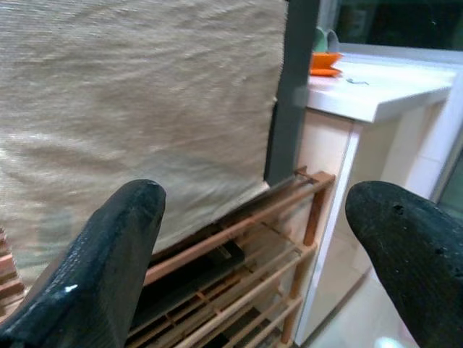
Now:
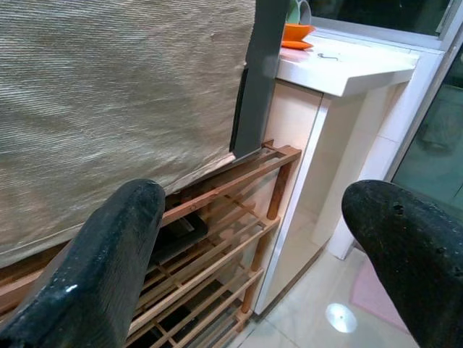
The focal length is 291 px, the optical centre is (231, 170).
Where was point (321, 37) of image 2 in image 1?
[350, 62]
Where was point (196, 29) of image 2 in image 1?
[229, 75]
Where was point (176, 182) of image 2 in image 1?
[215, 212]
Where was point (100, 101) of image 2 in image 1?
[148, 144]
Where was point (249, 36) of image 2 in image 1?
[278, 75]
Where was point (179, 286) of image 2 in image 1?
[218, 313]
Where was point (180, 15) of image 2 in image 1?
[215, 65]
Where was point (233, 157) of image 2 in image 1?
[267, 186]
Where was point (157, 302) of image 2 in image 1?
[197, 329]
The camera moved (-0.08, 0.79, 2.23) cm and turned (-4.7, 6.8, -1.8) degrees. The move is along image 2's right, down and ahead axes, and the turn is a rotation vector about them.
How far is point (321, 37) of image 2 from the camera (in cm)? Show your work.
Match in image 1: (350, 62)
Lens distortion: small
Corrected for the turn = (350, 62) rotated by (4.7, -6.8, 1.8) degrees = (318, 42)
Shift in y = 42 − 37 = 5 px, too small to triangulate
Estimated depth ≈ 103.6 cm
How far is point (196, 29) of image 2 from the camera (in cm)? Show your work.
Match in image 1: (229, 75)
Lens distortion: small
Corrected for the turn = (229, 75) rotated by (4.7, -6.8, 1.8) degrees = (197, 46)
Shift in y = 46 − 29 = 17 px
Pixels from centre = 46 − 170 = -124 px
Depth = (focal length × move down − pixels from centre × move ahead) / shift = (291 × 0.79 − (-124) × 2.23) / 17 = (229.89 − (-276.52)) / 17 = 506.41 / 17 = 29.8 cm
